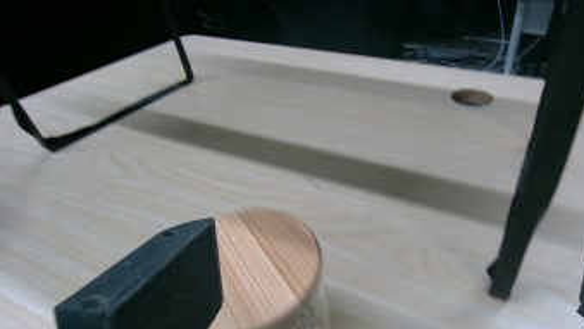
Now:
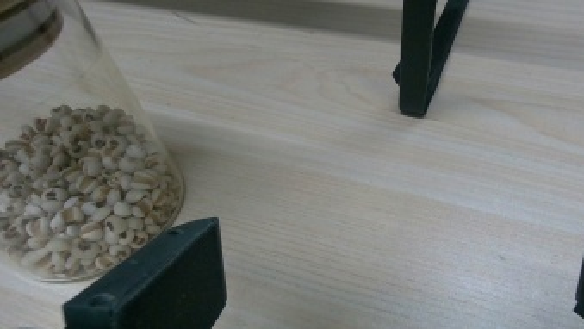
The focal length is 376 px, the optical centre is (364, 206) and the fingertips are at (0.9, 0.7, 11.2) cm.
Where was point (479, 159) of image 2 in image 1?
out of view
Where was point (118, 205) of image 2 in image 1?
out of view
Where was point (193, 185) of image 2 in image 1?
out of view
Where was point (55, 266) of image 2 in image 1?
out of view
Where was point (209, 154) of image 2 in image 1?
[349, 319]
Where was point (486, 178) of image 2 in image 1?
out of view
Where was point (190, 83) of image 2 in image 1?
[326, 249]
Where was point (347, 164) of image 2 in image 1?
out of view
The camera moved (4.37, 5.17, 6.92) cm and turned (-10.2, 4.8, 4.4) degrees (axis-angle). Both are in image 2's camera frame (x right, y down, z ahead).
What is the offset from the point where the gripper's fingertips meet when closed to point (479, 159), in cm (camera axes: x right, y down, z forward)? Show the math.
Same point in image 1: out of view, so can't triangulate
Estimated depth ≈ 15.9 cm
Right of the camera = (x - centre x) * depth / focal length = (479 - 364) * 15.9 / 376 = 4.9 cm
Down from the camera = (y - centre y) * depth / focal length = (159 - 206) * 15.9 / 376 = -2.0 cm
From the fingertips = (right, down, depth) - fingertips = (4.9, -2.0, 15.9) - (0.9, 0.7, 11.2) = (4.0, -2.7, 4.7) cm
Would the fingertips close on that exact spot? no
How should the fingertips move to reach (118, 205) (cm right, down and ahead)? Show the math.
Same point in image 1: out of view, so can't triangulate
Estimated depth ≈ 12.4 cm
Right of the camera = (x - centre x) * depth / focal length = (118 - 364) * 12.4 / 376 = -8.1 cm
Down from the camera = (y - centre y) * depth / focal length = (205 - 206) * 12.4 / 376 = 0.0 cm
From the fingertips = (right, down, depth) - fingertips = (-8.1, 0.0, 12.4) - (0.9, 0.7, 11.2) = (-9.0, -0.7, 1.2) cm
Would the fingertips close on that exact spot? no
